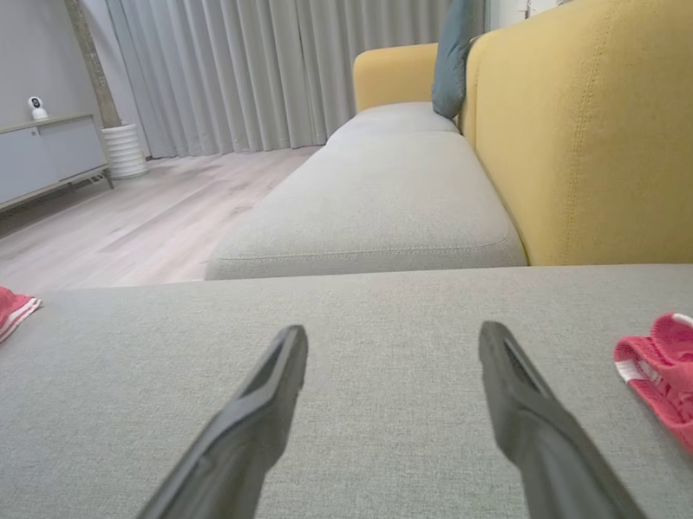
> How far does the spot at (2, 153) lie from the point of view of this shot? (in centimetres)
about 235.0 centimetres
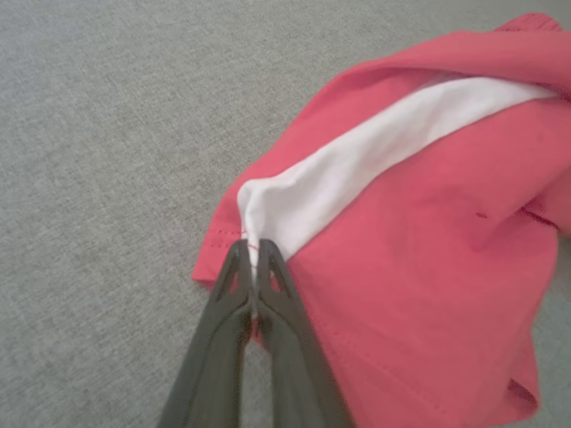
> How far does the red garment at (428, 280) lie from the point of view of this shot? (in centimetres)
about 11.5 centimetres
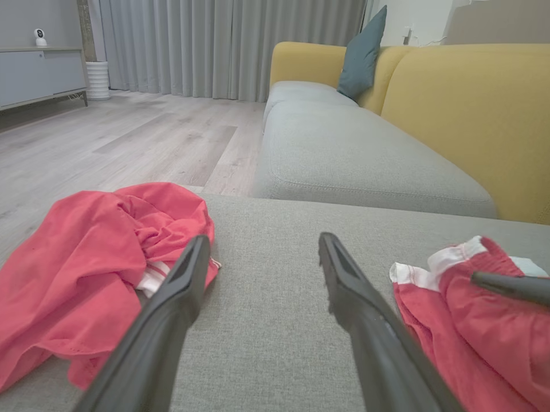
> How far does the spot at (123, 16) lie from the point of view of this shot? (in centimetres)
about 321.0 centimetres
